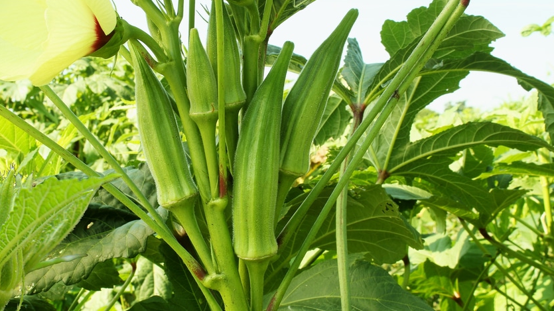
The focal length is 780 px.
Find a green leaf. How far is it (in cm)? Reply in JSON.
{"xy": [361, 229], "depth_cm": 58.9}
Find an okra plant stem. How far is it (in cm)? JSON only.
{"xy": [99, 149], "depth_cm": 46.4}
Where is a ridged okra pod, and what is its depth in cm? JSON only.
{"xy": [166, 153], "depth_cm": 47.0}
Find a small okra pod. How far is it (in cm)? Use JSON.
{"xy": [259, 167], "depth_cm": 45.5}
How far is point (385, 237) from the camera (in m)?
0.589
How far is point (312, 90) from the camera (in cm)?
48.2
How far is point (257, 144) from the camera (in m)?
0.459
